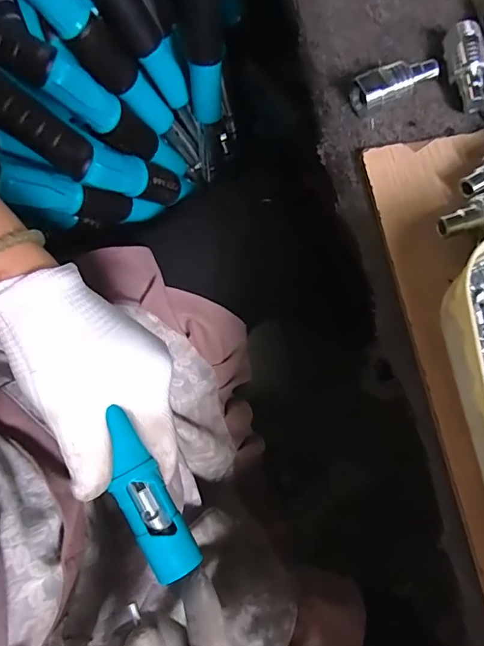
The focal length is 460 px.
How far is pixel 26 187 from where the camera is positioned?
0.35 metres

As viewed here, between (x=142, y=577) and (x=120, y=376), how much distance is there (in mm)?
186

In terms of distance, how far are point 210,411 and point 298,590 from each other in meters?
0.20

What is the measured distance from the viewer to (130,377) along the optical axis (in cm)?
25.1

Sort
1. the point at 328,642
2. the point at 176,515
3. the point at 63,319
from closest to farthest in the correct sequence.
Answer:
the point at 63,319 → the point at 176,515 → the point at 328,642

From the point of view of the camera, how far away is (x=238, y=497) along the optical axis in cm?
55.3

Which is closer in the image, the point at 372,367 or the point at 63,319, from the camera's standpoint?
the point at 63,319

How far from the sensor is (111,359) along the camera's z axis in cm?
24.4

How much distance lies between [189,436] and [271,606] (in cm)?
16.8

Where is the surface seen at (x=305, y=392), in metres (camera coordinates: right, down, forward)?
(0.114, 0.126, 0.798)

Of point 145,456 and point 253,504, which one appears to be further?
point 253,504

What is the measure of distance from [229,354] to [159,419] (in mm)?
200

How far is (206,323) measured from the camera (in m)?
0.42

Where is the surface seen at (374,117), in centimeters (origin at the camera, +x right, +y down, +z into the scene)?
(8.0, -12.2, 28.2)

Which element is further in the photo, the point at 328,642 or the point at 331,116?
the point at 328,642

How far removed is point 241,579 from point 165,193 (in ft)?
1.19

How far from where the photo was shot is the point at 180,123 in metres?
0.52

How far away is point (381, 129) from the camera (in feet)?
0.93

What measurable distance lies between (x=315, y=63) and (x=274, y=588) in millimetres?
402

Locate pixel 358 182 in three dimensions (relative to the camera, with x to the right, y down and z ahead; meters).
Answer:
(0.069, -0.081, 0.273)

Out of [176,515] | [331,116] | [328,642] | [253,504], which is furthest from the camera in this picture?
[253,504]

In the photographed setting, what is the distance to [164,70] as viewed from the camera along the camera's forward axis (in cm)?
47.8

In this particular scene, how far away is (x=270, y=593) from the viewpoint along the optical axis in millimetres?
367
